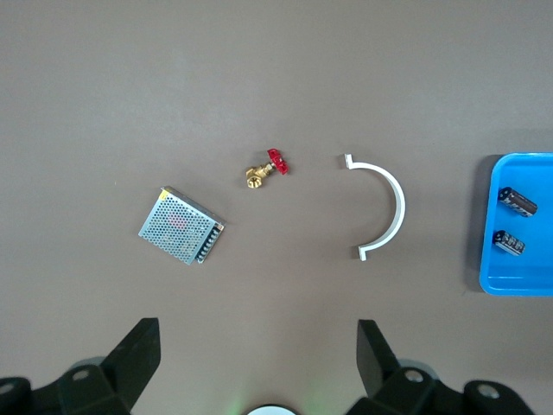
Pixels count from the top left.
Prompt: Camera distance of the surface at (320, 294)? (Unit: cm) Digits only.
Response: 65.9

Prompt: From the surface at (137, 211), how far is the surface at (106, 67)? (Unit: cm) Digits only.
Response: 26.3

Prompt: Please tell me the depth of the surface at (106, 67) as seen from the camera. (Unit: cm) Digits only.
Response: 59.0

